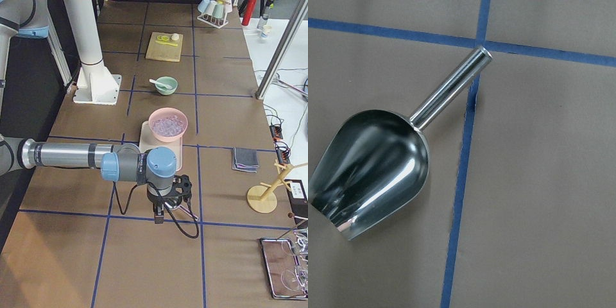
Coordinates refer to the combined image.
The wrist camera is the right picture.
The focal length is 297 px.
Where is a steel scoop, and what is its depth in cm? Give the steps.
Pixel: (372, 167)
Edges: (325, 216), (485, 48)
Size in pixels = √((485 − 325)² + (216 − 48)²) = 232 px
Actual size ≈ 23.7 cm
Distance from the camera = focal length × actual size ÷ size in pixels = 297 × 23.7 ÷ 232 = 30.3 cm
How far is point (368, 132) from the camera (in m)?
0.286
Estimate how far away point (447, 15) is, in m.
0.317
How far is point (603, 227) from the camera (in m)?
0.328
